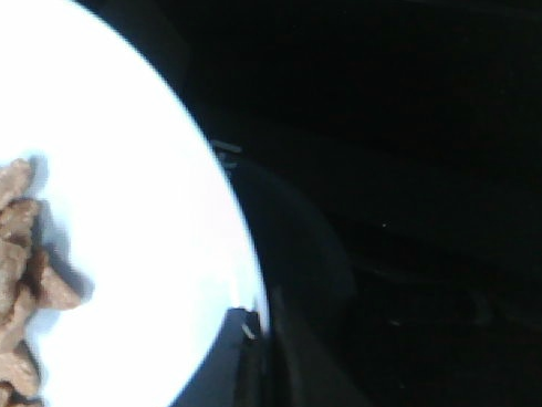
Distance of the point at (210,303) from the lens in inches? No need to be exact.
5
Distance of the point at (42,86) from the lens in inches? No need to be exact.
5
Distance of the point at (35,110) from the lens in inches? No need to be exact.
5
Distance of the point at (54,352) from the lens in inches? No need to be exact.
6
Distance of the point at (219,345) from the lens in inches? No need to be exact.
4
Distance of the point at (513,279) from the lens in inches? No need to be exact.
7
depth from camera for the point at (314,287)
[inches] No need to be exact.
7
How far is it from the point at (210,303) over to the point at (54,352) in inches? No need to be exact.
2
